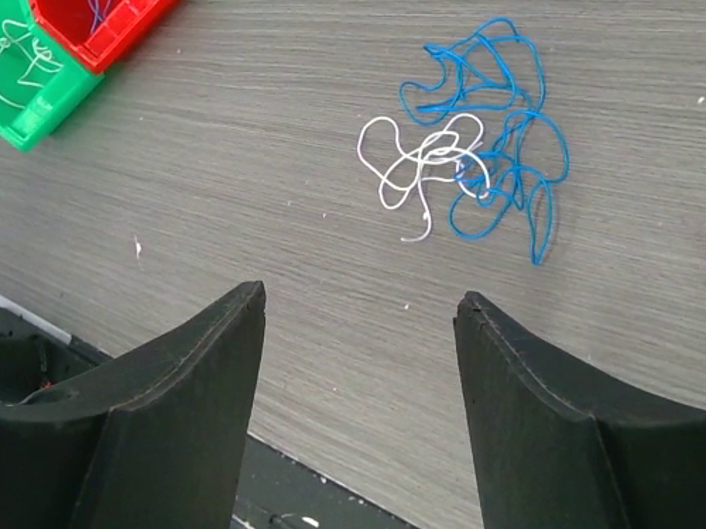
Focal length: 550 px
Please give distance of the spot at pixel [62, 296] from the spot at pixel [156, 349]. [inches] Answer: 20.1 inches
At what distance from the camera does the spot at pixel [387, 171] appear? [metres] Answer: 0.380 metres
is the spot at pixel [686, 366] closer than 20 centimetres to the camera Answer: No
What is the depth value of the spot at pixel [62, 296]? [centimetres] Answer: 54.8 centimetres
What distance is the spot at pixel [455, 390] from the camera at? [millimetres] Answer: 347 millimetres
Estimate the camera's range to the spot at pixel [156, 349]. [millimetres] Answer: 101 millimetres
